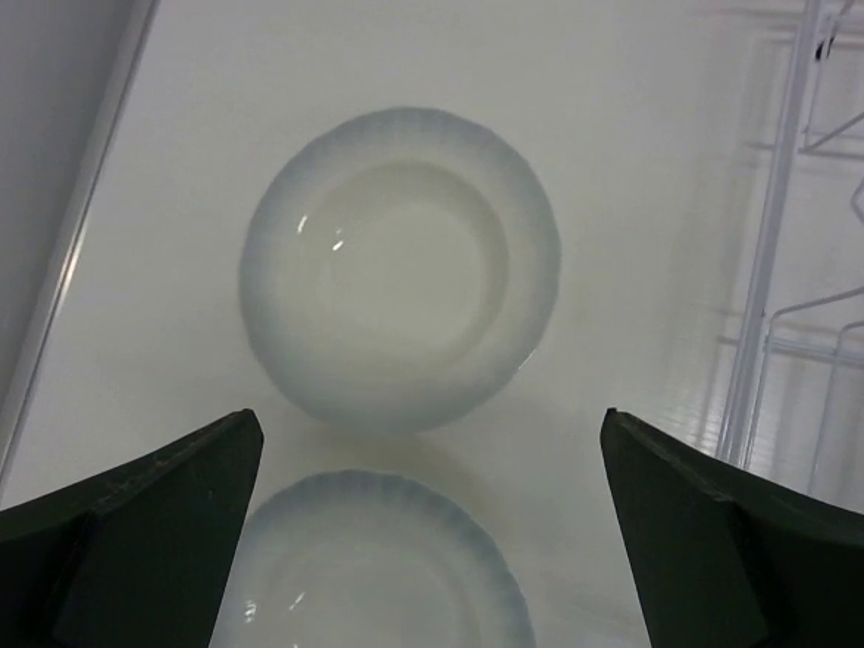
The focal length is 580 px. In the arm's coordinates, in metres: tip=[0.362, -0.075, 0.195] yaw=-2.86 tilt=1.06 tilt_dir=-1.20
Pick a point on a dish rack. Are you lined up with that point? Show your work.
Dish rack: pixel (841, 334)
Where the gripper would land if lowered straight down: (491, 444)
Gap right in the picture: about 0.182 m
Gap up in the picture: about 0.053 m
Picture right, in the arm's axes = (cos(yaw), sin(yaw)) = (cos(-2.86), sin(-2.86)) = (-0.961, -0.278)
Picture up, in the arm's axes = (-sin(yaw), cos(yaw)) = (0.278, -0.961)
Move = gap right * picture right + gap up * picture up = 0.182 * (-0.961, -0.278) + 0.053 * (0.278, -0.961) = (-0.160, -0.102) m
New position = tip + move = (0.362, -0.075) + (-0.160, -0.102) = (0.202, -0.177) m
Distance to move = sqrt((-0.160)^2 + (-0.102)^2) = 0.190 m
Lined up (within 0.02 m)? 0.190 >= 0.02, so no
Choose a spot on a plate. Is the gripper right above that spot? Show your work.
Plate: pixel (400, 268)
Where the gripper would land if lowered straight down: (491, 444)
Gap right in the picture: about -0.051 m
Gap up in the picture: about 0.104 m
Picture right, in the arm's axes = (cos(yaw), sin(yaw)) = (cos(-2.86), sin(-2.86)) = (-0.961, -0.278)
Picture up, in the arm's axes = (-sin(yaw), cos(yaw)) = (0.278, -0.961)
Move = gap right * picture right + gap up * picture up = -0.051 * (-0.961, -0.278) + 0.104 * (0.278, -0.961) = (0.078, -0.086) m
New position = tip + move = (0.362, -0.075) + (0.078, -0.086) = (0.440, -0.161) m
Distance to move = sqrt(0.078^2 + (-0.086)^2) = 0.116 m
Lined up (within 0.02 m)? 0.116 >= 0.02, so no
